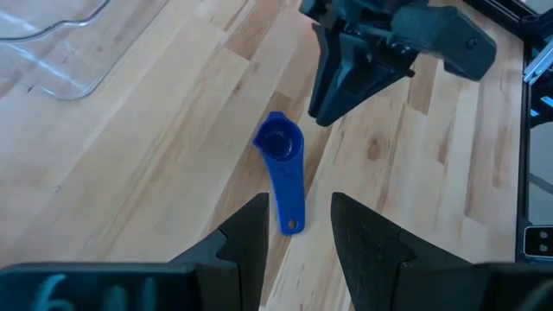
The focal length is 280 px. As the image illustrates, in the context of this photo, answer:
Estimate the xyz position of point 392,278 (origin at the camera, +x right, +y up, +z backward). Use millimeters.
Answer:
(26, -27, -62)

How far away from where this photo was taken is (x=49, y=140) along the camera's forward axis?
0.859ft

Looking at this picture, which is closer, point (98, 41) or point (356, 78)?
point (356, 78)

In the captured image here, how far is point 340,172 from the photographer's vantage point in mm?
347

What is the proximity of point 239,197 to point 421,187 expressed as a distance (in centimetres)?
24.8

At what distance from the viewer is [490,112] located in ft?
1.546

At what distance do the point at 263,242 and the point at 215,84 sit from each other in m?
0.279

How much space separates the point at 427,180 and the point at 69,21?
0.476 meters

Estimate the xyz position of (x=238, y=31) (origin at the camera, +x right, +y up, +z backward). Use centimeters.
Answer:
(-5.2, 16.5, -36.4)

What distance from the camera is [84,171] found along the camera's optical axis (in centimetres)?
26.3

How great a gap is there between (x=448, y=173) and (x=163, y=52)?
0.414 meters

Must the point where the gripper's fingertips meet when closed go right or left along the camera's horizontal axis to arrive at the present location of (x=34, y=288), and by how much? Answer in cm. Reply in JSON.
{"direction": "left", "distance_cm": 4.1}

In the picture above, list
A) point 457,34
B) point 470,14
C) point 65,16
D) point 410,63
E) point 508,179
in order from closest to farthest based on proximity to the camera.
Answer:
1. point 457,34
2. point 410,63
3. point 65,16
4. point 508,179
5. point 470,14

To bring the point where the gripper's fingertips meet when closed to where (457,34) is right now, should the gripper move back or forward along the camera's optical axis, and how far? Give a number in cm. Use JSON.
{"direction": "forward", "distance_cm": 3.0}

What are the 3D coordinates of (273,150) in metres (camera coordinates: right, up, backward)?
(-0.006, 0.008, -0.315)

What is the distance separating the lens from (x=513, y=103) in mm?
498

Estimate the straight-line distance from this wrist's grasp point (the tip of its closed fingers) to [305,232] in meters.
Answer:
0.213

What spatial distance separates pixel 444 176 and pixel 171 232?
367 mm

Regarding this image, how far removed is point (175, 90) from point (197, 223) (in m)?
0.150

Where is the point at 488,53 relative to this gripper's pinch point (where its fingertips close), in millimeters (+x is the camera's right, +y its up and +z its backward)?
(104, 76, -41)

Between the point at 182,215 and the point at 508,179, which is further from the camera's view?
the point at 508,179

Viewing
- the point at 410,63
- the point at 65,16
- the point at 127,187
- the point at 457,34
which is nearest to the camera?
the point at 457,34

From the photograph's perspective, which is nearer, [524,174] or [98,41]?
[98,41]

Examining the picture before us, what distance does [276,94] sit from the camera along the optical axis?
353 millimetres

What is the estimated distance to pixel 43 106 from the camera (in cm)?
26.9

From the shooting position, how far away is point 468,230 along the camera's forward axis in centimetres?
38.2

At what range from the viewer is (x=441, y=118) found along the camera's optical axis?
430mm
